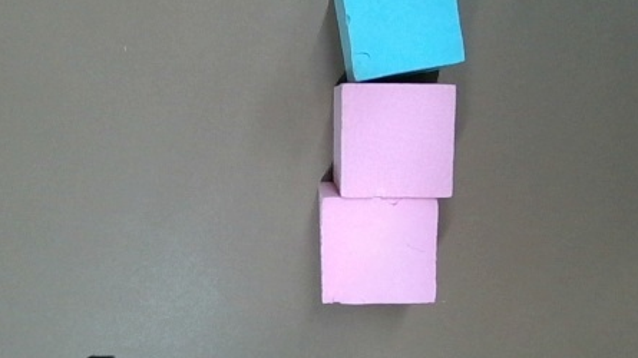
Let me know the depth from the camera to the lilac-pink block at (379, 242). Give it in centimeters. ~30.4 cm
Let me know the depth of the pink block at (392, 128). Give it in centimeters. ~29.2 cm
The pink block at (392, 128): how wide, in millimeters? ~63 mm
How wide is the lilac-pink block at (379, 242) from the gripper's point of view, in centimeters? ~6.3 cm
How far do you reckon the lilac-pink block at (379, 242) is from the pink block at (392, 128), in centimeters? ~6.3 cm
